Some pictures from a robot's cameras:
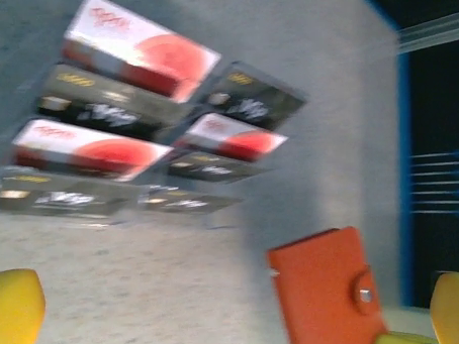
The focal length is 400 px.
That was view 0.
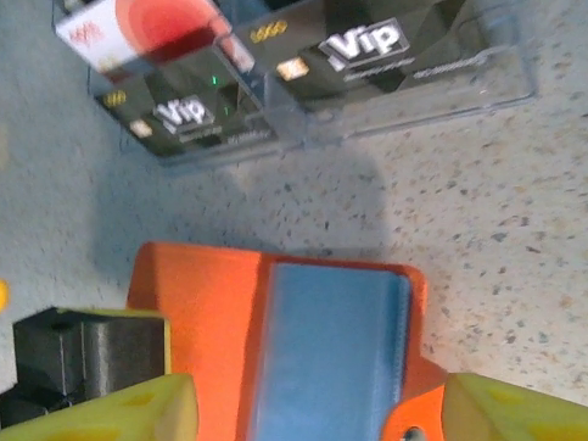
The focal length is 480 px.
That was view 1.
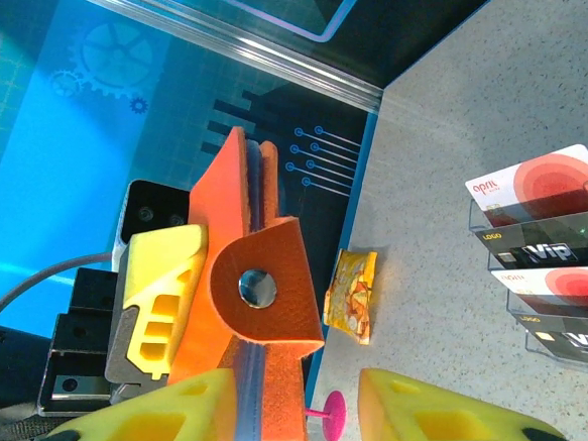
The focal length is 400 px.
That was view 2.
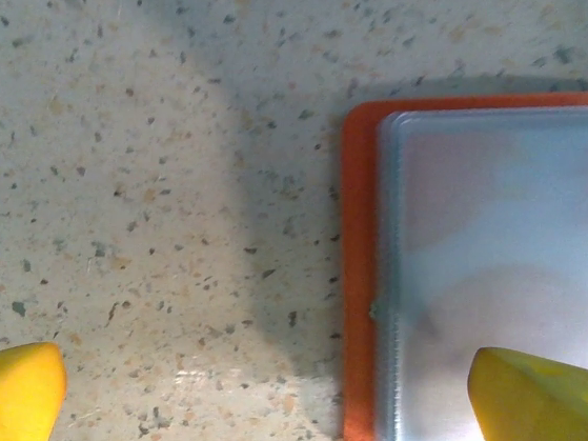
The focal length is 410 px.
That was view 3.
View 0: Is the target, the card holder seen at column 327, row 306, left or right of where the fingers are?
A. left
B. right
B. right
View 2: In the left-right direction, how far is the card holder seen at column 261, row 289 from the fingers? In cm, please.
Left: 0.9 centimetres
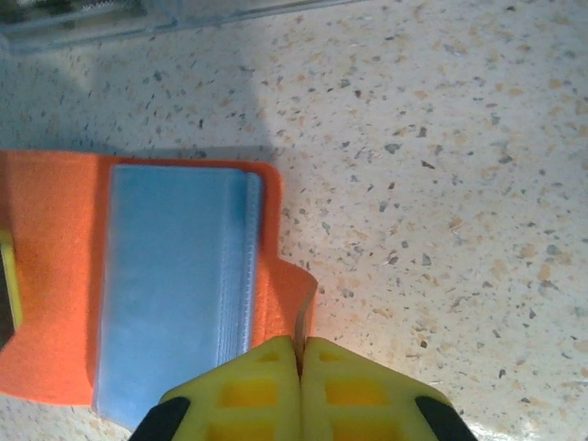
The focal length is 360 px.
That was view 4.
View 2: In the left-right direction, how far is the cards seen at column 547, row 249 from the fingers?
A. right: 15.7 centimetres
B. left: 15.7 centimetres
A. right: 15.7 centimetres
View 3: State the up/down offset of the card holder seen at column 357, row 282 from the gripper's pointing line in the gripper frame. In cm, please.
Up: 1.0 centimetres
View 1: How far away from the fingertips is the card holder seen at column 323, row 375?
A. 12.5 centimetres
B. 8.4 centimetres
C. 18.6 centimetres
B. 8.4 centimetres
